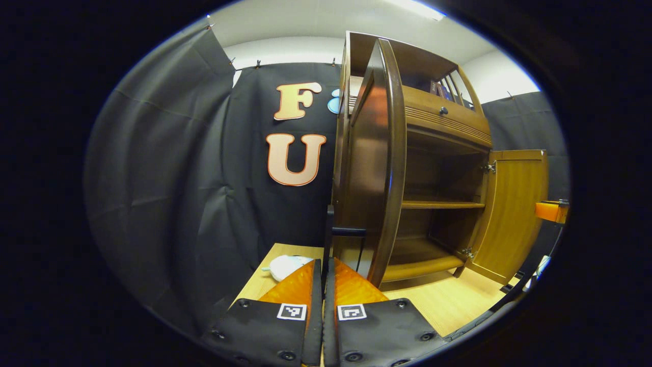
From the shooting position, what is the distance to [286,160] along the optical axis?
2.876 feet

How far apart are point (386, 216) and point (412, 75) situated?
1.03 meters

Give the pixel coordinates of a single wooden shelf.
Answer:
[440,205]

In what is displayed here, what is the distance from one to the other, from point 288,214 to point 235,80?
3.797 ft

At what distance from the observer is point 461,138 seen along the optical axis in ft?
1.22

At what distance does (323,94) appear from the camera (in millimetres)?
865

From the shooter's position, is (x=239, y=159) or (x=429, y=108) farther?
(x=239, y=159)

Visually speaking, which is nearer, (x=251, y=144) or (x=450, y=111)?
(x=450, y=111)

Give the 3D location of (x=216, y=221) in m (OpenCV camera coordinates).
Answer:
(-0.629, 0.240, 0.756)

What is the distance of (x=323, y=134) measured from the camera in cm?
87.0

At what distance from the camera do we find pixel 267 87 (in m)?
0.86

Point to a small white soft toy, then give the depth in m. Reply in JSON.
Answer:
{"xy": [285, 265], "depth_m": 0.513}

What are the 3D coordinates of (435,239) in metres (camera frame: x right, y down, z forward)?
(0.569, 0.325, 0.668)

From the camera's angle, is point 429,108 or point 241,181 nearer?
point 429,108

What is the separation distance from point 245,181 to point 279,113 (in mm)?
510

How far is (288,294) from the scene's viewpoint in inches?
3.01

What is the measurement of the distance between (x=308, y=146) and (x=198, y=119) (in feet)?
2.12

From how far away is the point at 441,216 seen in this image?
673 mm

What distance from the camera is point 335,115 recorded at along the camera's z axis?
86.5 centimetres
